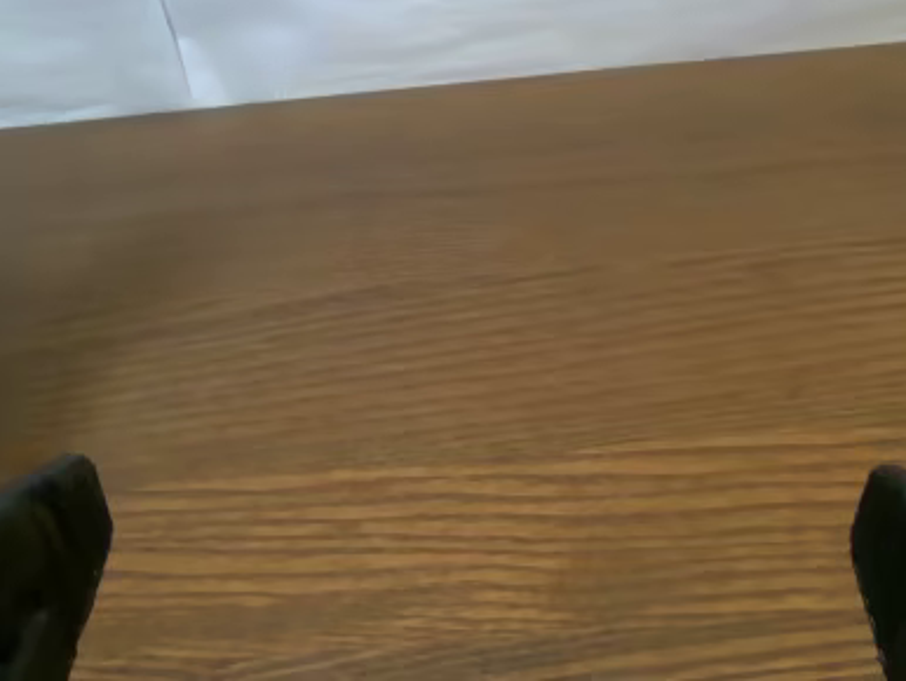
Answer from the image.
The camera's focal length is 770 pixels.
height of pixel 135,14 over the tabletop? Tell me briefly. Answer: Pixel 135,14 is 3.3 inches above the tabletop.
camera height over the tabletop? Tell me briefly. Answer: The camera is 9.6 inches above the tabletop.
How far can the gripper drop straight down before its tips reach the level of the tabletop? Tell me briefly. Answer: The fingertips are 6.3 inches off the tabletop.
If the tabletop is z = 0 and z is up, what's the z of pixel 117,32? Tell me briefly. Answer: Pixel 117,32 is 2.8 inches above the tabletop.
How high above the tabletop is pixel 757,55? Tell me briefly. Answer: Pixel 757,55 is 0.0 inches above the tabletop.
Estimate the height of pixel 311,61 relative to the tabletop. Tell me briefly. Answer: Pixel 311,61 is 1.3 inches above the tabletop.
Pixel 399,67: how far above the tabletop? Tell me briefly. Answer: Measured up from the tabletop, pixel 399,67 is at 0.8 inches.
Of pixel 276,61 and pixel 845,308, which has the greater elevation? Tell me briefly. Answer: The one that's higher is pixel 276,61.
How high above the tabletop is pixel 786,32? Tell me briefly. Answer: Relative to the tabletop, the height of pixel 786,32 is 0.8 inches.
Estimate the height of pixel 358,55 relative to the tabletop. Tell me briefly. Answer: Pixel 358,55 is 1.3 inches above the tabletop.
